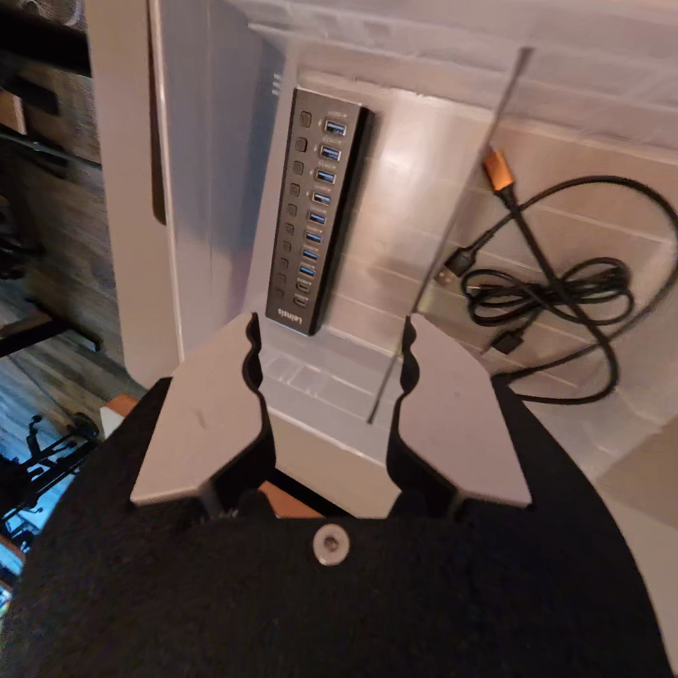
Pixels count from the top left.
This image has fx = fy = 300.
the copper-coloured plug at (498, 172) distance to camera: 17.9 cm
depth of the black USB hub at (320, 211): 21.1 cm
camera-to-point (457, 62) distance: 13.2 cm
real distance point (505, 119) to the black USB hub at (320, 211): 12.0 cm
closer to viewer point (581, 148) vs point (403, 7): Point (403, 7)
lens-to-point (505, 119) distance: 17.3 cm
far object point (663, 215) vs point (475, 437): Point (663, 215)
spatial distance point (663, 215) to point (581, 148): 5.8 cm
